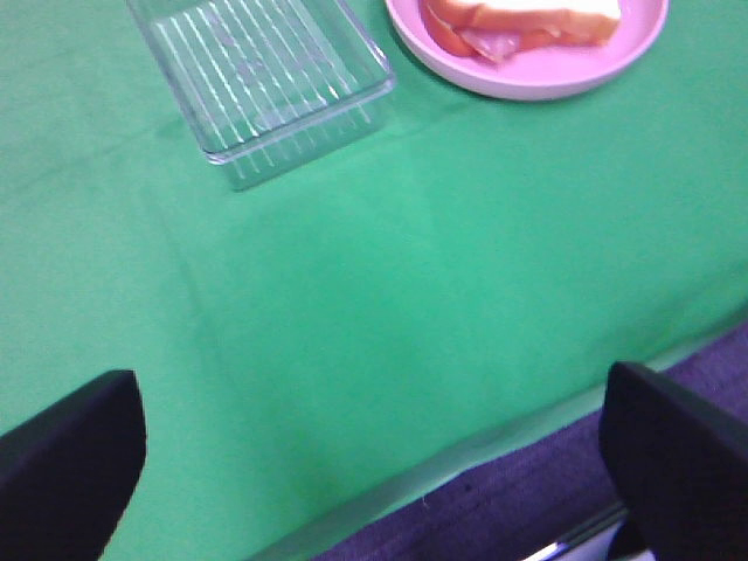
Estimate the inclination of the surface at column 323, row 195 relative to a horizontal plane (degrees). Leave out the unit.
0
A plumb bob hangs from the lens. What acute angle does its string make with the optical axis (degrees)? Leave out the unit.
22
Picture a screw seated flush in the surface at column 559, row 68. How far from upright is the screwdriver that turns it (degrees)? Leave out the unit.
5
